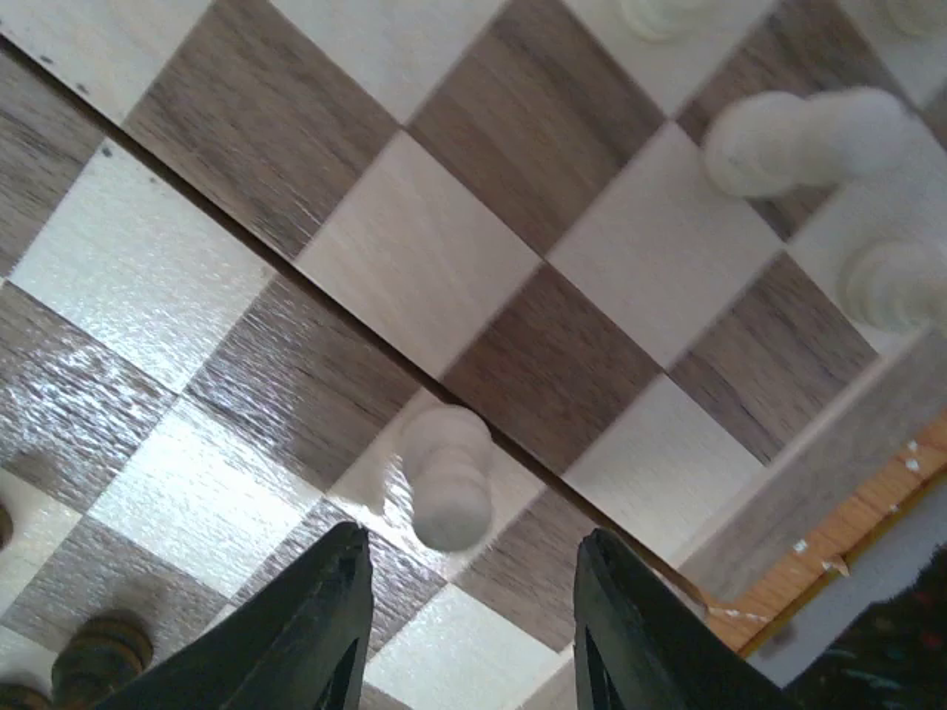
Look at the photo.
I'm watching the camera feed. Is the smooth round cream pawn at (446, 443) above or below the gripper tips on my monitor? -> Above.
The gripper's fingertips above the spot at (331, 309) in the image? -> No.
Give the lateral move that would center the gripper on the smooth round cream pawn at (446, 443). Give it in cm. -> Left 0.6 centimetres.
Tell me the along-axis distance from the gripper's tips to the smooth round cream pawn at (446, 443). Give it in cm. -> 0.9 centimetres.
